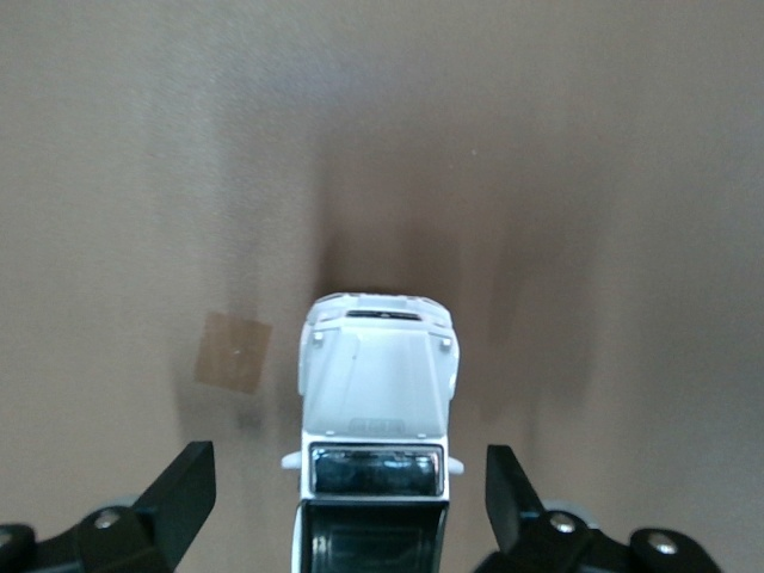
Lateral shift needed to align the end effector with the white jeep toy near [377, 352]? (Unit: inches) Leave out the unit. Use signs: + is left. -0.3
Should the arm shift up or down, in the image from its camera, to be aimed at the white jeep toy? up
